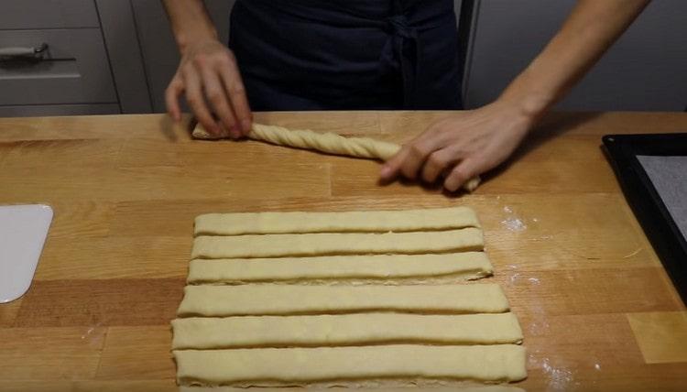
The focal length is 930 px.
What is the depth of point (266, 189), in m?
0.93
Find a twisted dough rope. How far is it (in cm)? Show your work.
Location: (324, 145)
Edges: (198, 125), (478, 178)
Size in pixels = √((478 − 198)² + (178 − 125)²) = 285 px
Real size ≈ 29.3 cm
Distance from the camera = focal length × real size / size in pixels = 930 × 29.3 / 285 = 95.6 cm
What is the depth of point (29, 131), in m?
0.99
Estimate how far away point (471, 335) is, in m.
0.79
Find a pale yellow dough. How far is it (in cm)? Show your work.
Location: (349, 364)
Edges: (179, 366), (525, 361)
Size in pixels = √((525 − 179)² + (366 − 361)²) = 346 px
Real size ≈ 28.6 cm
Distance from the camera = focal length × real size / size in pixels = 930 × 28.6 / 346 = 76.9 cm
